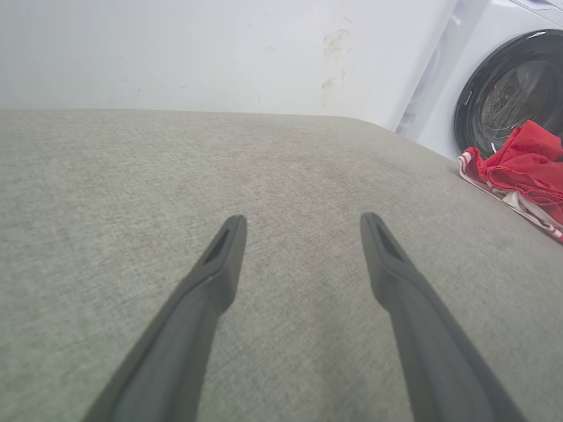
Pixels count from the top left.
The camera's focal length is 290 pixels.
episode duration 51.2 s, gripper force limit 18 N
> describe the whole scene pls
Two grey gripper fingers point out over a wide, speckled grey-beige surface with a rounded far corner. A pale, slightly marked wall runs along the back. On the right, a bunched red cloth with some white sits in front of a white machine with a round, dark-rimmed door.
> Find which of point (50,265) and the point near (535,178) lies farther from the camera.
point near (535,178)
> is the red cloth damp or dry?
Can't tell from the photo.
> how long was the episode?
The episode lasted 51.2 s.
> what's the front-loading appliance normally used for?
Washing or drying laundry.
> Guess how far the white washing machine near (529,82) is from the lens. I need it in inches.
30.5
